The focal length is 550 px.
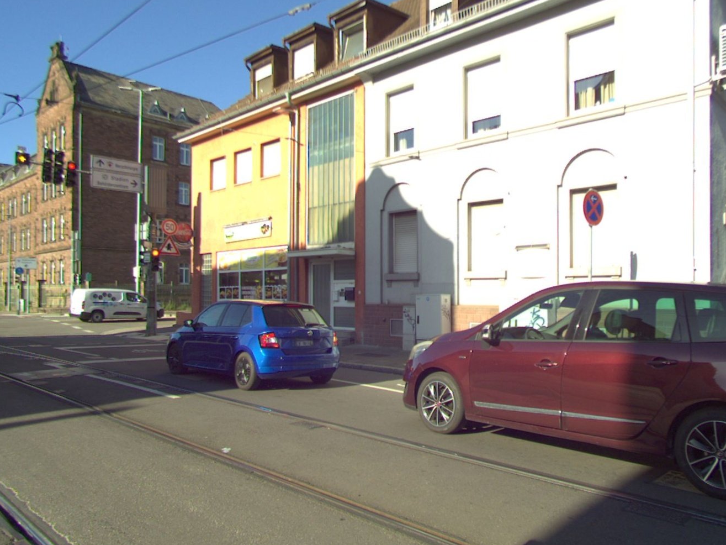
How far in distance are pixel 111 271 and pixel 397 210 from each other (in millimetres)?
42049

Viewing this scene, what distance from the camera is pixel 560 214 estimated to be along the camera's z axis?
11.4 m

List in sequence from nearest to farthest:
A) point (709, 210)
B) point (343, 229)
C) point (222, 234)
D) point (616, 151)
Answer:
point (709, 210), point (616, 151), point (343, 229), point (222, 234)

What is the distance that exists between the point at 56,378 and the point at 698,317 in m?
9.65

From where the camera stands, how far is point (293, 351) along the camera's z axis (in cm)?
864

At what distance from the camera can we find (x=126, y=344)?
17439 mm

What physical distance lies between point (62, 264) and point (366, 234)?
42.5 metres

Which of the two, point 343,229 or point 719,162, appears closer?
point 719,162

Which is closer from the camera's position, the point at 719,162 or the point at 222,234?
the point at 719,162

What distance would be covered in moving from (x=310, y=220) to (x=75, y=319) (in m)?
18.6

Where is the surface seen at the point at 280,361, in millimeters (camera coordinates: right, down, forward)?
(-1241, 1308, 8422)

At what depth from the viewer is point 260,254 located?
63.0ft

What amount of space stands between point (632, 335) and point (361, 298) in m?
11.4

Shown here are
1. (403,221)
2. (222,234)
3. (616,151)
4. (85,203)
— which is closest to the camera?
(616,151)

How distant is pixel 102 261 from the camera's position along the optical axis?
49766 millimetres

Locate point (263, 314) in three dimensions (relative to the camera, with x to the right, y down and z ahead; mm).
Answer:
(-1551, 645, 8781)

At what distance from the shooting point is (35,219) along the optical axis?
179 ft

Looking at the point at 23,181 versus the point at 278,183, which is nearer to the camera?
the point at 278,183

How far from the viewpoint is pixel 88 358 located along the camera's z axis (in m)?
12.9

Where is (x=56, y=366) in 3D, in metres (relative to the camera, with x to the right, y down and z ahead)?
(-5.99, 1.79, 11.24)

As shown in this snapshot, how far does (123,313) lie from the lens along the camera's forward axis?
103ft

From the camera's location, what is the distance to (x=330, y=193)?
16582 mm

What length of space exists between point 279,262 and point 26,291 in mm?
41321
